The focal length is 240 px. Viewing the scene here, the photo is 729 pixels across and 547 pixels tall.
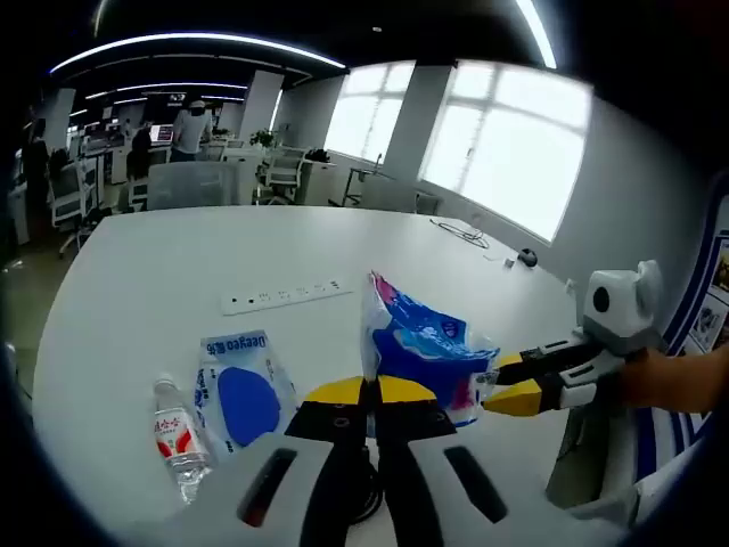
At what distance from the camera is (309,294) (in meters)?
0.48

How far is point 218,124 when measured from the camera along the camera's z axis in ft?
13.51

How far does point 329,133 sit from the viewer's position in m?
4.06

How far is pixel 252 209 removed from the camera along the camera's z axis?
2.688ft

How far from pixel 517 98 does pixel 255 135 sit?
3.42 metres

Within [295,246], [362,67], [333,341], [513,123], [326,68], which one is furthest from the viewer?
[326,68]

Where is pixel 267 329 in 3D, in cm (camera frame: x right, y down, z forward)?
(-17.1, 9.7, 36.1)

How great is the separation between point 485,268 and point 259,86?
234.36 inches

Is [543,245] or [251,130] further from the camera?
[251,130]

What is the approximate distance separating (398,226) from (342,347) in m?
0.85

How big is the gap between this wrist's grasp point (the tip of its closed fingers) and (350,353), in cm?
26.7

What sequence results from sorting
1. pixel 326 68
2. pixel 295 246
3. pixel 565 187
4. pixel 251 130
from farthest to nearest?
pixel 251 130, pixel 326 68, pixel 565 187, pixel 295 246

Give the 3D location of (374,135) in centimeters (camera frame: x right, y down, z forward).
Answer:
(4.7, -209.7, 329.2)

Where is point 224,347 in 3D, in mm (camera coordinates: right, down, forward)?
(-202, 105, 275)

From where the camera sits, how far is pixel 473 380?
161 mm

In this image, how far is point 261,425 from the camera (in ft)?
0.70

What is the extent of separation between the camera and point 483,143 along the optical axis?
212.2 centimetres

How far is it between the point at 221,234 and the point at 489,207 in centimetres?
239.7

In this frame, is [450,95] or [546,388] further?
[450,95]

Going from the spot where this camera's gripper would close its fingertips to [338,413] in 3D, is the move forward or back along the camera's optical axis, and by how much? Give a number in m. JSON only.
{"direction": "back", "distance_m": 0.045}

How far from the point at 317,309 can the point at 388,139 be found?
131.15 inches

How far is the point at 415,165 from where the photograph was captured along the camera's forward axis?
2757 millimetres

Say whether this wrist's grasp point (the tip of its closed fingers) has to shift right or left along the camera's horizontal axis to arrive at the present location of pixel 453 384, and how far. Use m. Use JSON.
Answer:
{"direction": "right", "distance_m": 0.062}

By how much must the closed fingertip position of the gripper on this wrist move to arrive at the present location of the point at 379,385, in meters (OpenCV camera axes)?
(0.007, 0.001, -0.025)

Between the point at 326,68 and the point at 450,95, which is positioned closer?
the point at 450,95

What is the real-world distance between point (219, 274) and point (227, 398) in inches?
11.84

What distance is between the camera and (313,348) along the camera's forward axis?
0.36 metres
